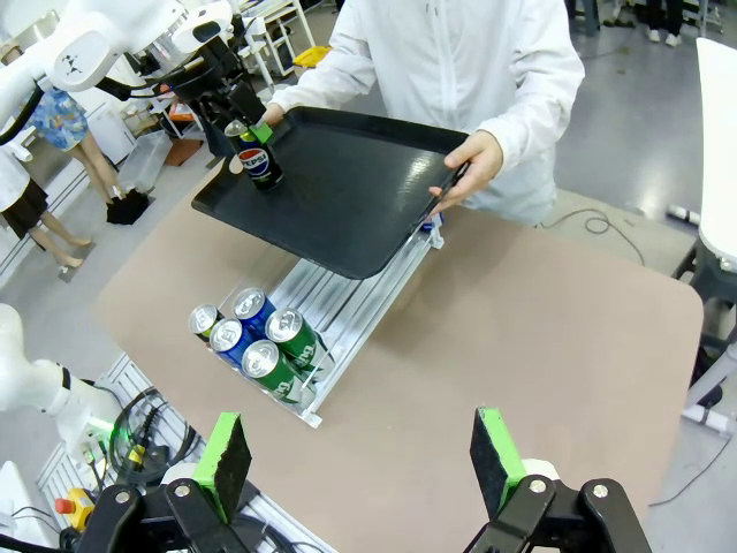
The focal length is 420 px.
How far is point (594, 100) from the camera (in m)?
2.227
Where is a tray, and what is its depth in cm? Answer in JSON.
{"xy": [351, 198], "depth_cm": 58.2}
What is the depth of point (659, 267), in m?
1.484
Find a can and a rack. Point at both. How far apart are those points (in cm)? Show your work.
Can: at (267, 365), depth ≈ 49.5 cm
Rack: at (343, 308), depth ≈ 68.4 cm
Difference in the image plane ≈ 10.3 cm
Depth difference = 68.4 − 49.5 = 18.9 cm
Straight-line distance = √(difference in the image plane² + depth difference²) = √(10.3² + 18.9²) = 21.5 cm
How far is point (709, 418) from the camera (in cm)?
105.9
